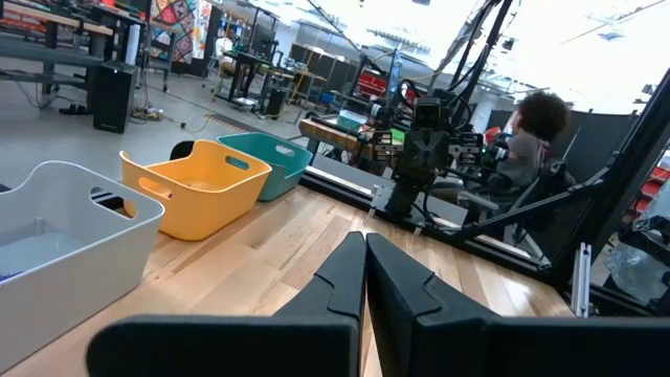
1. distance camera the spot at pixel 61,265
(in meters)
0.230m.
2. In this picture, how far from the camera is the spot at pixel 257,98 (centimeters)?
547.9cm.
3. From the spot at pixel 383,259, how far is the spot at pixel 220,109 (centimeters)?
548.5cm.
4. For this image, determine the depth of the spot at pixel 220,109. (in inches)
201.5in.
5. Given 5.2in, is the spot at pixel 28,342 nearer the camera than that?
No.
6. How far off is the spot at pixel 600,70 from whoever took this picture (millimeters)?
4091mm.
